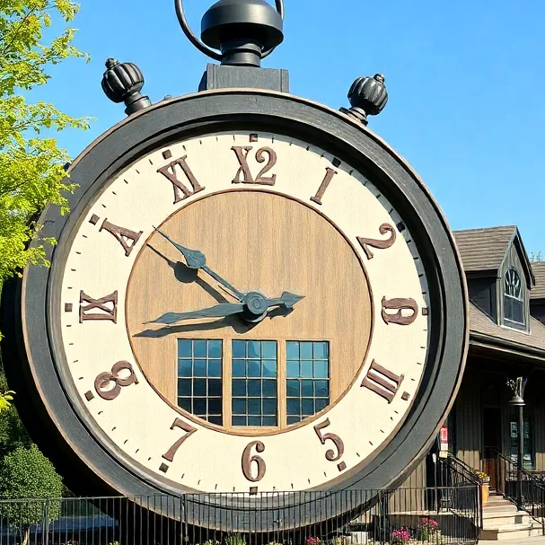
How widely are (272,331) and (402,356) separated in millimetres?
2658

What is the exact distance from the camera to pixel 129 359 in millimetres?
20123

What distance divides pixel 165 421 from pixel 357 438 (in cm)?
383

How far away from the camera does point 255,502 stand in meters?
20.1

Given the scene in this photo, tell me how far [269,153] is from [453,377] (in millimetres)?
5579

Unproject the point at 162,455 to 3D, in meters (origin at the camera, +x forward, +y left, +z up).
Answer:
(20.08, 1.93, -3.23)

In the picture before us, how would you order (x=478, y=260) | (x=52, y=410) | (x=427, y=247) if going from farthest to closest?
(x=478, y=260) > (x=427, y=247) > (x=52, y=410)

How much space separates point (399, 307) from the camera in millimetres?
22348

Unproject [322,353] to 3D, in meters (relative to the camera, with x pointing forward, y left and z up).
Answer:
(21.88, -0.97, -1.56)

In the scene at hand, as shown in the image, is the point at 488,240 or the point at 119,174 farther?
the point at 488,240

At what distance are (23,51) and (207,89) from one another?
621 centimetres

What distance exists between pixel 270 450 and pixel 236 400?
111 cm

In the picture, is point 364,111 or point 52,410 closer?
point 52,410

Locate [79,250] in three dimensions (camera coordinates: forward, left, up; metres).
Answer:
(20.01, 3.40, 0.40)

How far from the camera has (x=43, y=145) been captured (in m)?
16.2

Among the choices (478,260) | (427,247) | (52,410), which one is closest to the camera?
(52,410)

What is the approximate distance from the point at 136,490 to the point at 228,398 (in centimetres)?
261

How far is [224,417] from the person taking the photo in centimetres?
2087

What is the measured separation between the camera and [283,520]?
20.3m

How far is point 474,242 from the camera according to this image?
105 feet

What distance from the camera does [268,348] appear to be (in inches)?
848

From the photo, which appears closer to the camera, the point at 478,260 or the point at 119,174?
the point at 119,174

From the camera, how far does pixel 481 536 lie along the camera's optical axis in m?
23.4
